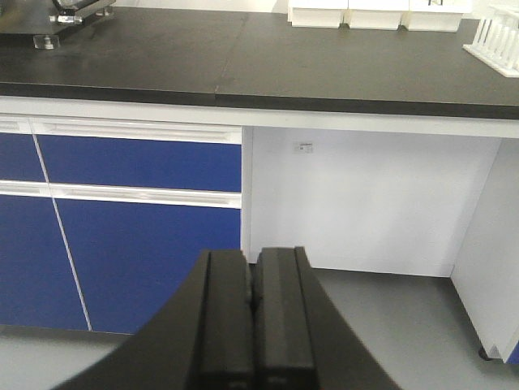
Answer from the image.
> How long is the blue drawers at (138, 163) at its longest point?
About 15.2 in.
